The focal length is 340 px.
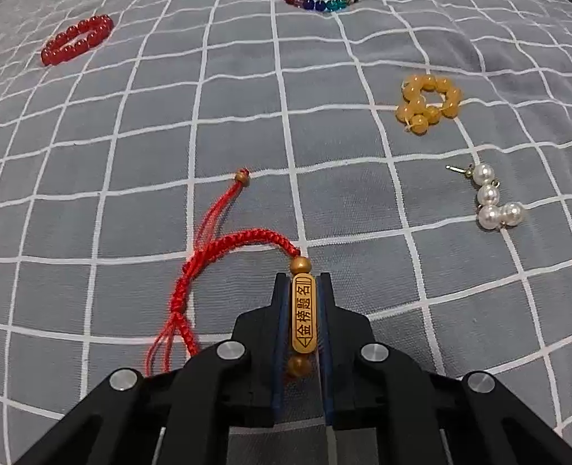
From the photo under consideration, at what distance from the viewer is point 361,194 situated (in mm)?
155

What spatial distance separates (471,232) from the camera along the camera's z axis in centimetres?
14.4

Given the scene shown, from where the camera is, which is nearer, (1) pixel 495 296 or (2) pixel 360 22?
(1) pixel 495 296

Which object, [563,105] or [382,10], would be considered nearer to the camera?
[563,105]

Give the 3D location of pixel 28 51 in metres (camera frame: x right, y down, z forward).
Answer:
(-0.280, -0.181, 0.250)

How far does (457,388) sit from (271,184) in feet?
0.384

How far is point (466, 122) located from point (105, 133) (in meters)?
0.210

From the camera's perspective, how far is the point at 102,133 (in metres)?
0.176

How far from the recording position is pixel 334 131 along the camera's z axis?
16.9cm

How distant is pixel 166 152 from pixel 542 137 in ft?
0.722

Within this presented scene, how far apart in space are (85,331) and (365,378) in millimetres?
119

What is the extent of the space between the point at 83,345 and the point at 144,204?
0.238 ft

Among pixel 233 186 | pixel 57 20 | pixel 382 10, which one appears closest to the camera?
pixel 233 186

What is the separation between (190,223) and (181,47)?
14.2 cm

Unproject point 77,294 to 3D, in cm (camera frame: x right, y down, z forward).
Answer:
(-9.5, 3.0, 13.6)

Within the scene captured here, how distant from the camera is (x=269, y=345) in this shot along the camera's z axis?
8.3 cm

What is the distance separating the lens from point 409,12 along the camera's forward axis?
8.72 inches

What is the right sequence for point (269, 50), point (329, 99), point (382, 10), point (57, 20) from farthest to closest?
point (57, 20) → point (382, 10) → point (269, 50) → point (329, 99)

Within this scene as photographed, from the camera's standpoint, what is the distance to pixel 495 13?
22.7 centimetres

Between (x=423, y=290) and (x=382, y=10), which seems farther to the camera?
(x=382, y=10)

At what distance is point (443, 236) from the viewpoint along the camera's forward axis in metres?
0.145

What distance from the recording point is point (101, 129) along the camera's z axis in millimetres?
177

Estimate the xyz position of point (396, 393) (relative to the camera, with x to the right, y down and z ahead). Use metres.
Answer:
(0.022, 0.034, 0.064)
